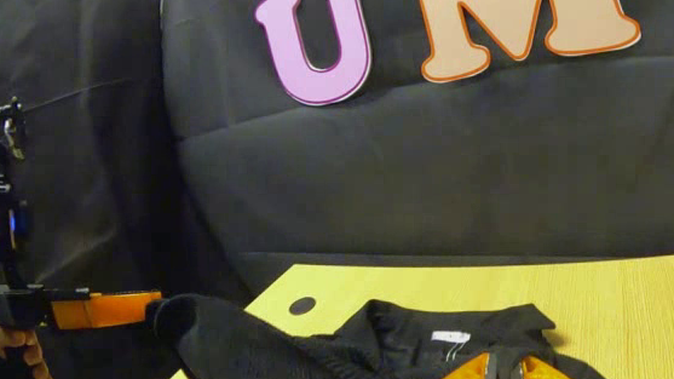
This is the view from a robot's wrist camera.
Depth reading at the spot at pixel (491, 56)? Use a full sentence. From the lens, the spot at pixel (491, 56) is about 54.2 cm away.
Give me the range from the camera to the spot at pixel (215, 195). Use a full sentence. The camera's distance to the spot at pixel (215, 195) comes out to 107.9 cm.
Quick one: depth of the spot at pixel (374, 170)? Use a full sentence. The spot at pixel (374, 170) appears at a camera distance of 73.8 cm.
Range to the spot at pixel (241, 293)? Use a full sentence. From the lens, the spot at pixel (241, 293) is about 120.6 cm away.
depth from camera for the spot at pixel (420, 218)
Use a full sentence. The estimated depth of the spot at pixel (420, 218) from the camera is 71.8 cm.
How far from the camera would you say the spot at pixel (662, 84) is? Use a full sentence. Judging by eye, the spot at pixel (662, 84) is 40.1 cm from the camera.
